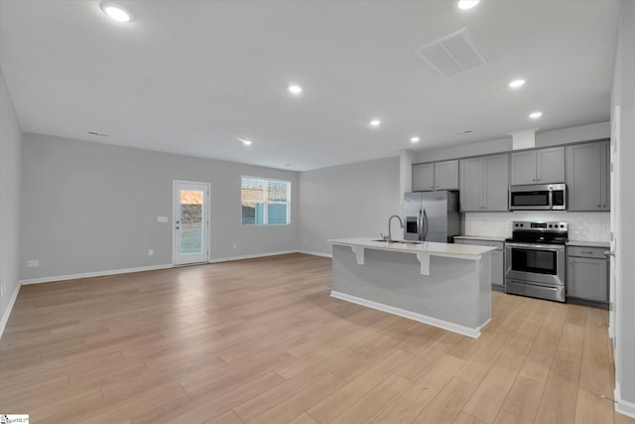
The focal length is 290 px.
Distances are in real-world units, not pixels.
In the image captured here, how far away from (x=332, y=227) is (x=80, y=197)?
5.81 m

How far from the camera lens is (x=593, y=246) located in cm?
389

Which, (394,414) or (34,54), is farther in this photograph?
(34,54)

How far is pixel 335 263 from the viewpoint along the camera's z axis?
4.36 meters

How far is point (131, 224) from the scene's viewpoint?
614 centimetres

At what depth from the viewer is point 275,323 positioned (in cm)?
335

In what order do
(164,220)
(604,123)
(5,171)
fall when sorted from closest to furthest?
1. (5,171)
2. (604,123)
3. (164,220)

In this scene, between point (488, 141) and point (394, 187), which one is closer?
point (488, 141)

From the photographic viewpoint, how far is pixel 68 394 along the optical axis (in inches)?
80.1

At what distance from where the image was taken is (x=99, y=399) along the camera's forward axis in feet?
6.50

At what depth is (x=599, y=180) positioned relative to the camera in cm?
410

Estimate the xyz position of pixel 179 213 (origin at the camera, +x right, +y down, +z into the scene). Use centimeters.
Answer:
(-329, 5, 686)

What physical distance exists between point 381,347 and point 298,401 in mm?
1089

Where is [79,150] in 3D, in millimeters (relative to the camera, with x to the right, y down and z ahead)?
(-4574, -1184, 5562)

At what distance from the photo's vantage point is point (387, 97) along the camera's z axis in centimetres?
347

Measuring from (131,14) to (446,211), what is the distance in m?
5.07

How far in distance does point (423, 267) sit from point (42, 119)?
581 centimetres

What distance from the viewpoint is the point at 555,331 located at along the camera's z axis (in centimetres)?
318

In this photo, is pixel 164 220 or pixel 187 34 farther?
pixel 164 220

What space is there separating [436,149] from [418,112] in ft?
7.72

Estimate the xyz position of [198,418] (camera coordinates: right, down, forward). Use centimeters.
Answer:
(-74, 129, 180)

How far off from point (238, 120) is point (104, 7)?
240 centimetres

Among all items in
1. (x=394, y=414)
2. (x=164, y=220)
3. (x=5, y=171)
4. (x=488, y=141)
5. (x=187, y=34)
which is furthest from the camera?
(x=164, y=220)
